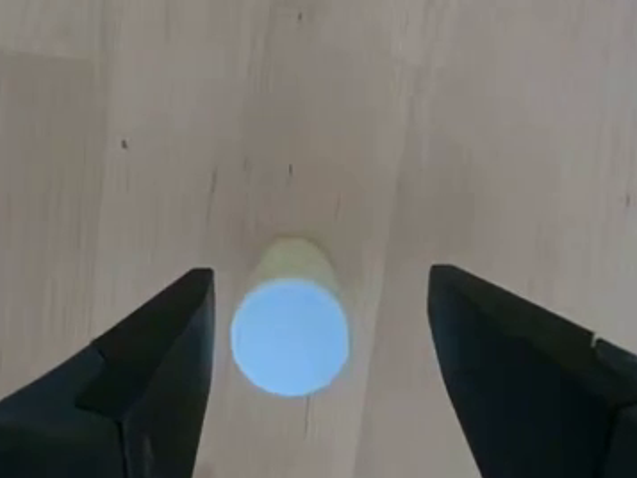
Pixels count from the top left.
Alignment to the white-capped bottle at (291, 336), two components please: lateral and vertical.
0.6 cm to the left and 1.6 cm down
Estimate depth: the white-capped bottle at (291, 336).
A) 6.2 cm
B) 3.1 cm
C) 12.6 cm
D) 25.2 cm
C)
